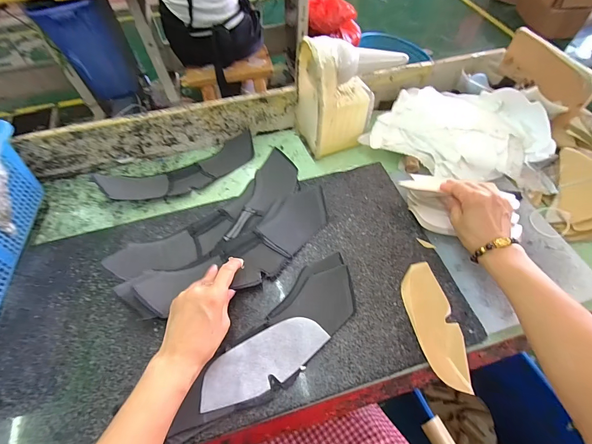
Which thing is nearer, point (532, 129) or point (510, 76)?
point (532, 129)

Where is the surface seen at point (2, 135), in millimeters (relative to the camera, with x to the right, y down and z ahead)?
(-444, -131, 448)

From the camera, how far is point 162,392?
0.283m

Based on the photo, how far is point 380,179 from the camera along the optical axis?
0.534 m

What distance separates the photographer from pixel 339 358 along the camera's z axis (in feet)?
1.229

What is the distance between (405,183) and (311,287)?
0.238 metres

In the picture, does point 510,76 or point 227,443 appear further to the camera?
point 510,76

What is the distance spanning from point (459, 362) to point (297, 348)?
0.202 m

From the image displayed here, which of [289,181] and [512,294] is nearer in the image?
[512,294]

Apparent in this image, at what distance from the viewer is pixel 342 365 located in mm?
371

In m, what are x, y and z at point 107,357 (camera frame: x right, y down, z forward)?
(-0.245, 0.176, 0.385)

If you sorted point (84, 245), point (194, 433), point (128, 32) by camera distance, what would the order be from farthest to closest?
point (128, 32), point (84, 245), point (194, 433)

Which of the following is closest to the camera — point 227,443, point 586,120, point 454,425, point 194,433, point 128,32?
point 194,433

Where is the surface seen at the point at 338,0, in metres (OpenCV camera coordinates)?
(0.229, -1.181, 1.575)

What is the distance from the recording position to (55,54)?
1.428 meters

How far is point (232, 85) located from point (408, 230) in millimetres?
1095

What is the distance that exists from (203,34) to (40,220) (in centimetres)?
94.6

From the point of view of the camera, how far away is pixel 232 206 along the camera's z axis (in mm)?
500

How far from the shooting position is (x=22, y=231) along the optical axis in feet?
1.578

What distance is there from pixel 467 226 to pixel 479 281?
8.9 centimetres

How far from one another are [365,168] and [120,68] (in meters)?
1.586

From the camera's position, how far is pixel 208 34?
1147 mm

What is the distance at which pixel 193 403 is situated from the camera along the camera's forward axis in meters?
0.343
